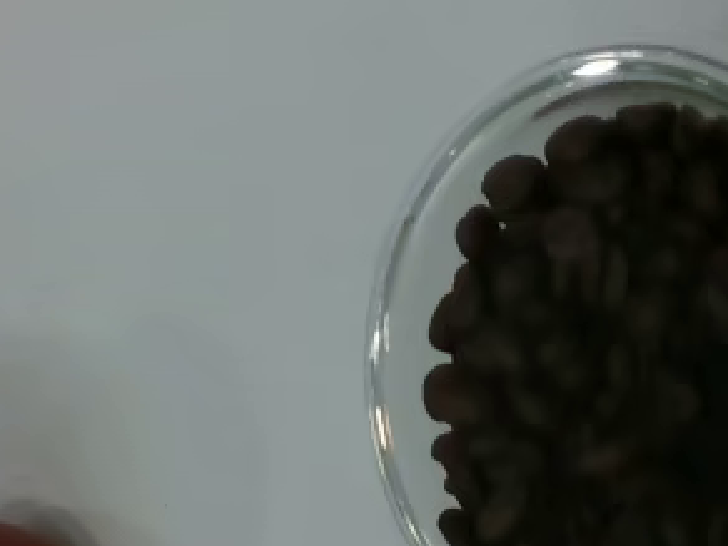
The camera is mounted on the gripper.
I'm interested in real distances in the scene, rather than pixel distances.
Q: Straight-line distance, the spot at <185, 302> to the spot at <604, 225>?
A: About 0.191 m.
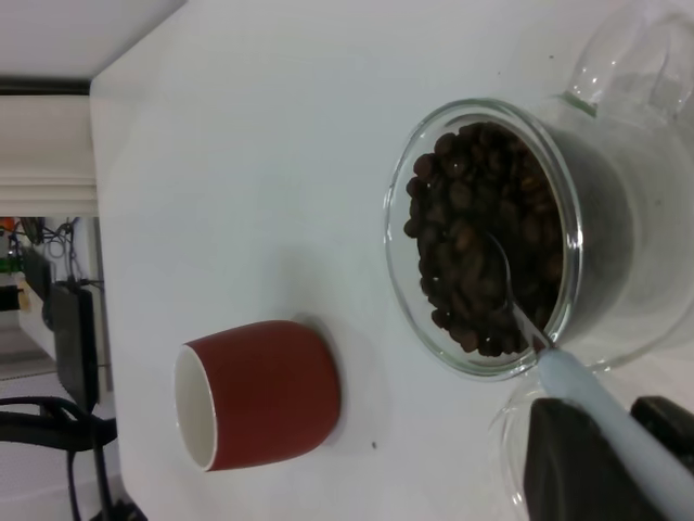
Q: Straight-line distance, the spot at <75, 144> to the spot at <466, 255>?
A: About 0.815 m.
